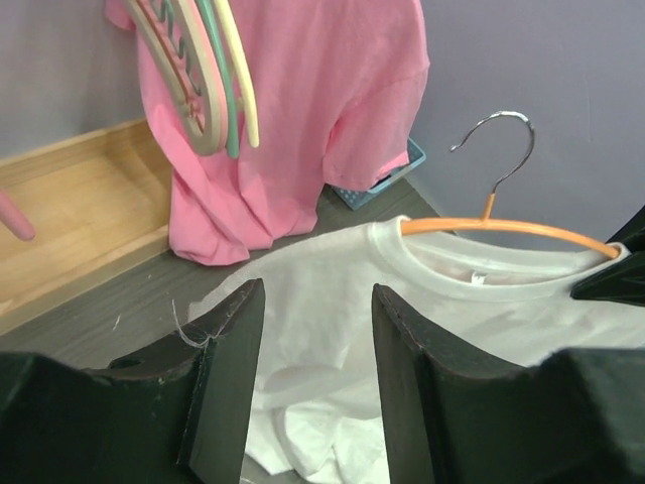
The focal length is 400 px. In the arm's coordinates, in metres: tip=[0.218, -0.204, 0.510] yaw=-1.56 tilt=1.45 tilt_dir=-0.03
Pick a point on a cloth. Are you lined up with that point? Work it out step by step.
Cloth: pixel (500, 297)
Going straight down, the gripper lands at: (215, 437)
Gap right in the image ≈ 0.199 m
Gap up in the image ≈ 0.076 m
Image right, in the arm's axes = (cos(yaw), sin(yaw)) = (cos(-1.56), sin(-1.56)) = (0.011, -1.000)
Image up, in the arm's axes = (-sin(yaw), cos(yaw)) = (1.000, 0.011)
Move = gap right · image right + gap up · image up = 0.199 · (0.011, -1.000) + 0.076 · (1.000, 0.011) = (0.078, -0.198) m
Goal = tip + move = (0.218, -0.204) + (0.078, -0.198) = (0.296, -0.402) m
Length of the move = √(0.078² + (-0.198)²) = 0.213 m
Lined up (within 0.02 m)? 0.213 ≥ 0.02, so no
